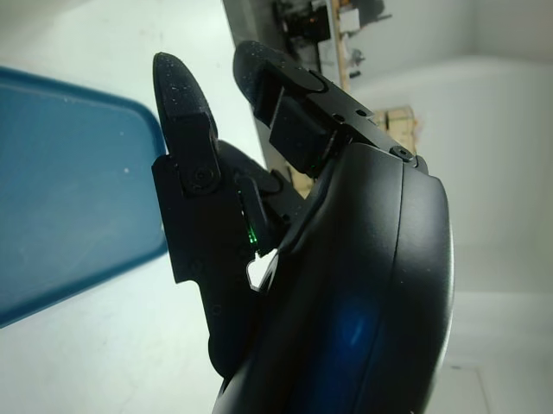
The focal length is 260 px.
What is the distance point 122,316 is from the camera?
0.828 feet

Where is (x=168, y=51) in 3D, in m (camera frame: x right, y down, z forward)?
(-0.132, -0.202, 0.345)

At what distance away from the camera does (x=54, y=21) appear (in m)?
0.21

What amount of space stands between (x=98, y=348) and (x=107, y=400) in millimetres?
51

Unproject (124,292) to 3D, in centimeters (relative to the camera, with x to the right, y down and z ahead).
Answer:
(-14.1, 9.0, 25.7)

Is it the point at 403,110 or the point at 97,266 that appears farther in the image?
the point at 403,110

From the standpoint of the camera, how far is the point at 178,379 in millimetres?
313

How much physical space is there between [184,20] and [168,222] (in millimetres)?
424

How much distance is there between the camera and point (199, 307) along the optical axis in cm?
35.9

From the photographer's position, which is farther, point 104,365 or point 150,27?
point 150,27

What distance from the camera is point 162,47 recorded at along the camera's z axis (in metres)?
0.34

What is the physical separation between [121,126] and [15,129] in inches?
3.60

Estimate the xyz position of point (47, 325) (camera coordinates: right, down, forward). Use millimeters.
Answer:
(-168, 94, 195)

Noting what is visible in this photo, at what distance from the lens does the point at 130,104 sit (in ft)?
0.91

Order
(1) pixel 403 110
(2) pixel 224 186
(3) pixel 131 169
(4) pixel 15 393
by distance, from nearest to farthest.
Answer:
(2) pixel 224 186 → (4) pixel 15 393 → (3) pixel 131 169 → (1) pixel 403 110

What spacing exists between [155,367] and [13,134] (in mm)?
260

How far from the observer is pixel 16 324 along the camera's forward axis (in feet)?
0.58

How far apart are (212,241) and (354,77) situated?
3.42 meters

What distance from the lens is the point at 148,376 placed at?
10.78 inches

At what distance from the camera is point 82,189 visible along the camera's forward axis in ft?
0.74

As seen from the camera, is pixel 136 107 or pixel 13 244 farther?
pixel 136 107

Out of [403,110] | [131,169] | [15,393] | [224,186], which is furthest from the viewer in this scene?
[403,110]

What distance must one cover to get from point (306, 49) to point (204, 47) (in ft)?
9.23
